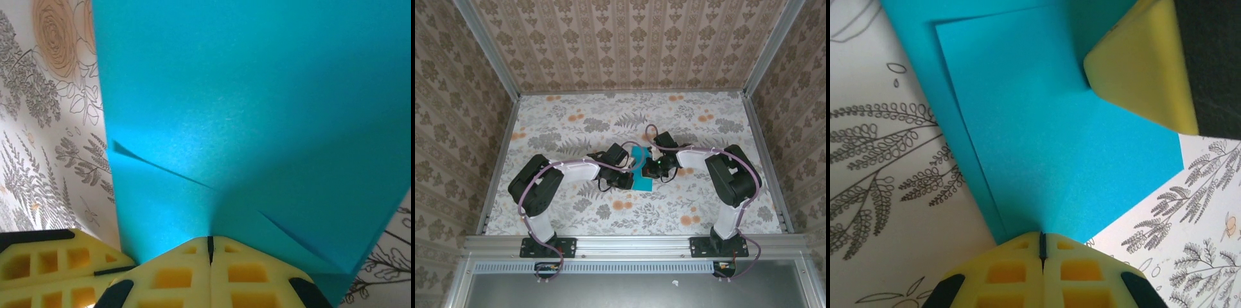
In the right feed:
Q1. Is the gap between the camera and pixel <973, 202> smaller than 200 millimetres?
A1. Yes.

Q2. Is the distance from the camera to pixel <1090, 192> smaller than the distance from the camera to pixel <1157, 214>?
A2. Yes.

Q3. For this image, determine the depth of the paper at <1047, 141>. Give it in mm. Number only.
A3. 89

Q4. How far from the camera would you say pixel <964, 276> is? Give it in mm. Number only.
A4. 62

Q5. Okay, pixel <1035, 107> versus pixel <855, 105>: which one's closer to the camera?
A5. pixel <855, 105>

